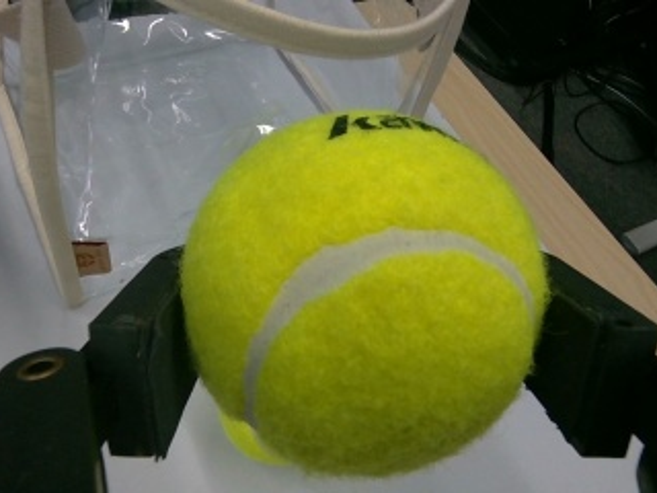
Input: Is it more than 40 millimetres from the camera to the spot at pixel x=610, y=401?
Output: yes
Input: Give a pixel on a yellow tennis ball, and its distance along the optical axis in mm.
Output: x=362, y=292, 57 millimetres
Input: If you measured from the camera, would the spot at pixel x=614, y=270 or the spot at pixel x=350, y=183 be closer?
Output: spot at pixel x=350, y=183
